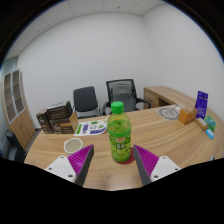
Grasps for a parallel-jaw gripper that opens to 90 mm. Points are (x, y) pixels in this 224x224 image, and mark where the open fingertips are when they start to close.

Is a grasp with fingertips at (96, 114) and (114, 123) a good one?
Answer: No

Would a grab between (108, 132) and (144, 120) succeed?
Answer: No

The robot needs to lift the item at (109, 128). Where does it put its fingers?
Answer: [[105, 114], [130, 117]]

